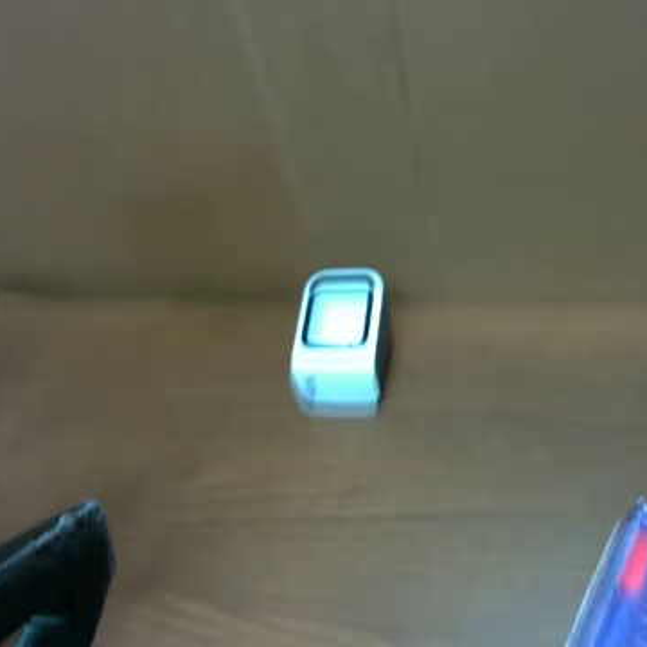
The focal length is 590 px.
To line up on the purple-blue packet, the camera view shows the gripper should go down.
To grasp the purple-blue packet, the jaws have to slide right.
The purple-blue packet has a depth from the camera of 32.0 cm.
